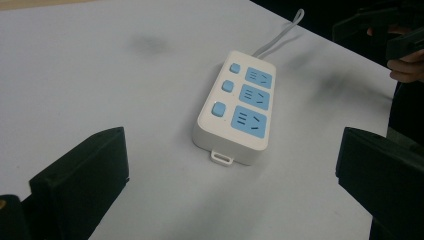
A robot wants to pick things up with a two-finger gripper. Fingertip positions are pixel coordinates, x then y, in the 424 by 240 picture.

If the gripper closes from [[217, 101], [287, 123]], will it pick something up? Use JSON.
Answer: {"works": false, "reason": "finger_hits_object"}

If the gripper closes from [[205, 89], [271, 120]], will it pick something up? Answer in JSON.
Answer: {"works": true}

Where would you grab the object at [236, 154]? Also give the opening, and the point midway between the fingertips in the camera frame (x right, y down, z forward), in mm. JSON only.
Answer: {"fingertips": [[203, 91], [272, 117]], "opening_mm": 90, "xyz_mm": [32, -19, 266]}

